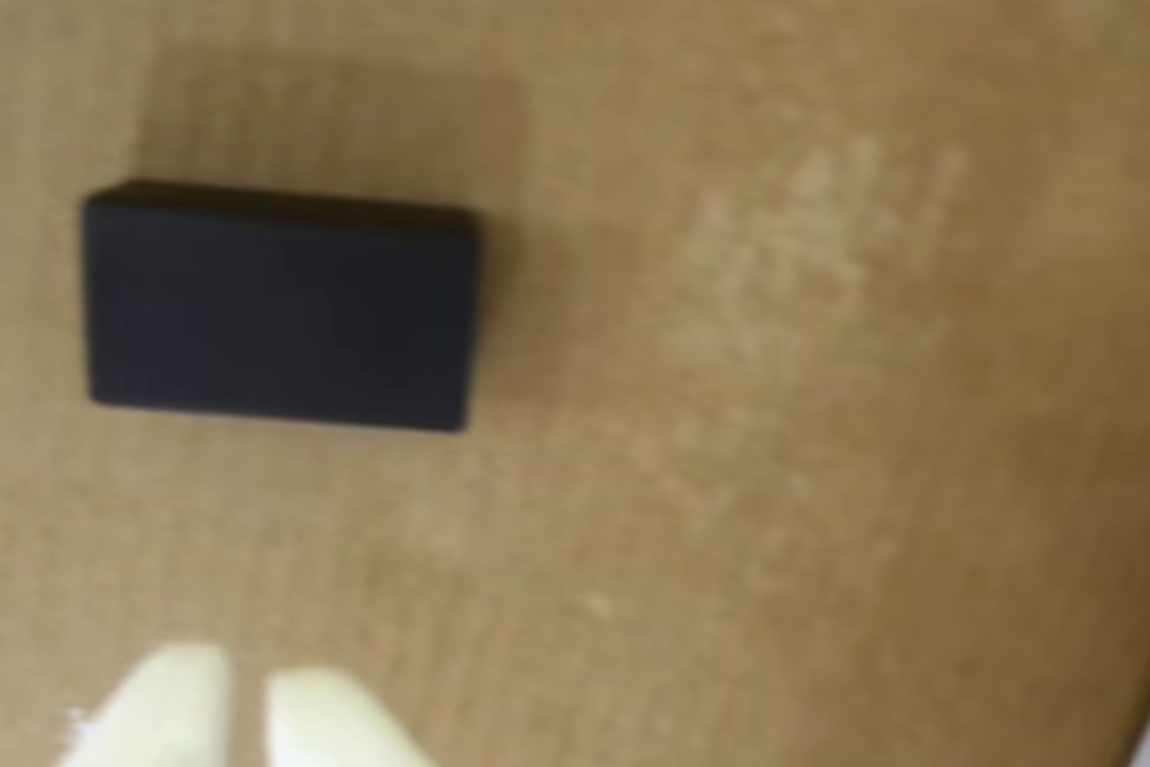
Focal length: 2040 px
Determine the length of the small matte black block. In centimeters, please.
3.4 cm
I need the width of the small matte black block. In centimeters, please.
2.0 cm
